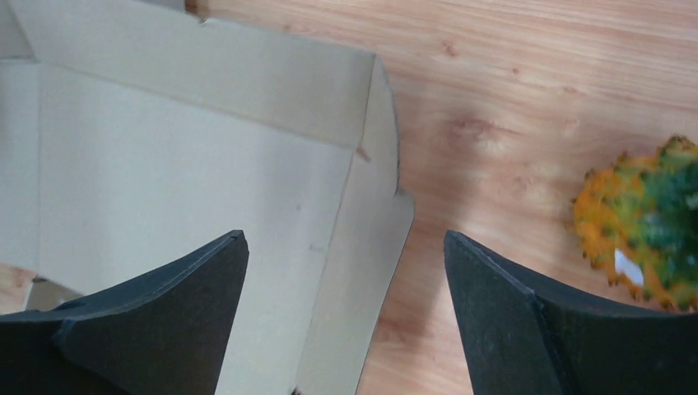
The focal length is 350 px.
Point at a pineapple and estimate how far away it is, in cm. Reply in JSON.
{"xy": [635, 202], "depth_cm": 19.1}
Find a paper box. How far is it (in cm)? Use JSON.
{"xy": [180, 118], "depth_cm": 24.3}
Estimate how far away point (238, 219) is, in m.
0.246
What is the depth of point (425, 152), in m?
0.301
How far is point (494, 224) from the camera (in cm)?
28.9
